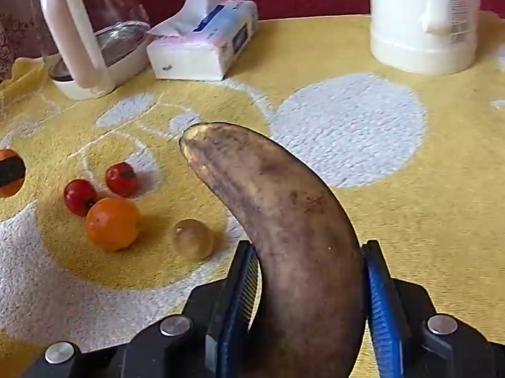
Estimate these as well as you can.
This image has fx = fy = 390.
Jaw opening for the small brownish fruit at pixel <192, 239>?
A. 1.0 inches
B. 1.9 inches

A

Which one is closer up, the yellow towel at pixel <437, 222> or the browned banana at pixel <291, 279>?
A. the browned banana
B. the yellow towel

A

